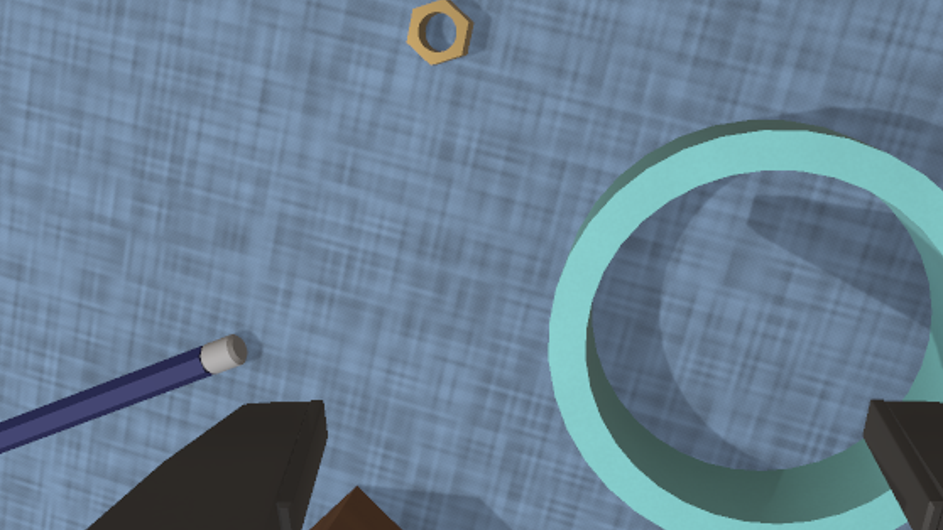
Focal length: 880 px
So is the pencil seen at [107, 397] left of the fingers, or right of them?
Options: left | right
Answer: left
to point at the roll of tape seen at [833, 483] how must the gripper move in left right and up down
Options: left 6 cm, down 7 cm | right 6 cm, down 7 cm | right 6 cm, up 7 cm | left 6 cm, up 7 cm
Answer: right 6 cm, down 7 cm
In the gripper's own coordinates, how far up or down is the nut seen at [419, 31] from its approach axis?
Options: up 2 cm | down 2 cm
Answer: up 2 cm
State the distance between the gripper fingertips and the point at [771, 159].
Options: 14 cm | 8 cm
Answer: 8 cm
